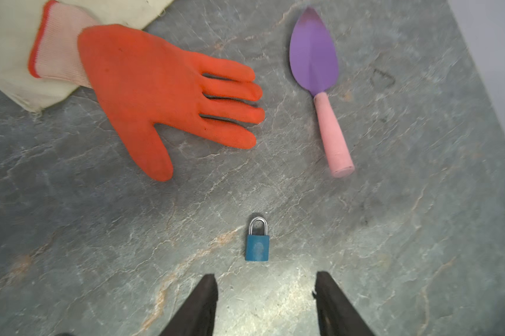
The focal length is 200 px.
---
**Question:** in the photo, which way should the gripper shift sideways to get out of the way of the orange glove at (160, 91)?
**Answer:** right

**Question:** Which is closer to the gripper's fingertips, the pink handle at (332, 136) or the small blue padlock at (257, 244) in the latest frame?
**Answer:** small blue padlock

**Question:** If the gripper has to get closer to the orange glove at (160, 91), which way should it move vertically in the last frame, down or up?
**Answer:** up

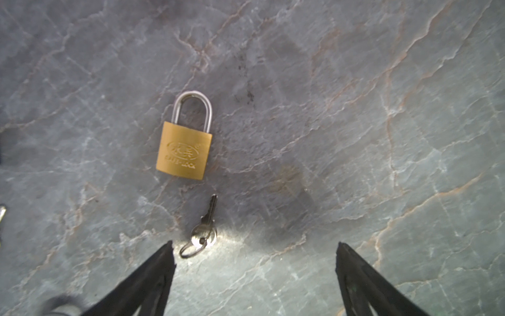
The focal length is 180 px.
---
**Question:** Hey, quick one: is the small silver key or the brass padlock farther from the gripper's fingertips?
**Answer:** brass padlock

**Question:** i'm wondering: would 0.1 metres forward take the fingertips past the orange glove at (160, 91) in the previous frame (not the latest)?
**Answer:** no

